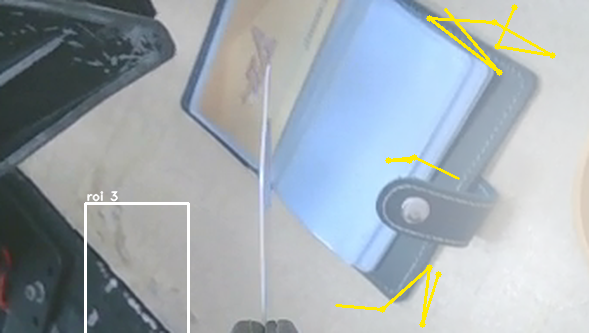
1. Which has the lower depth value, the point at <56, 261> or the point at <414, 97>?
Closer: the point at <414, 97>
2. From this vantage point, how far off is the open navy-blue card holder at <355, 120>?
307mm.
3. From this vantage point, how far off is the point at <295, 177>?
It's about 328mm away.
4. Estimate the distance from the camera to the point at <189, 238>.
Approximately 393mm.
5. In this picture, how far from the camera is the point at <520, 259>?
270mm, roughly.
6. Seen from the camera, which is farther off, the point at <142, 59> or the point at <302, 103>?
the point at <302, 103>
